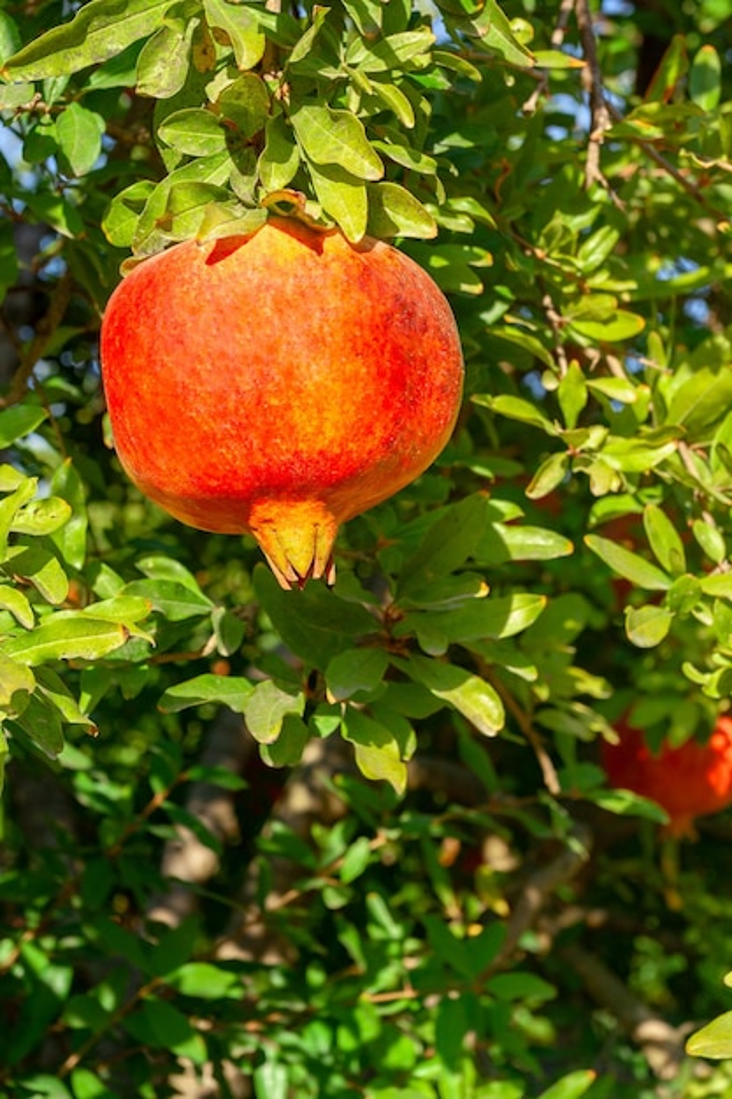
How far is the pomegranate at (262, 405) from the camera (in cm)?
58.1
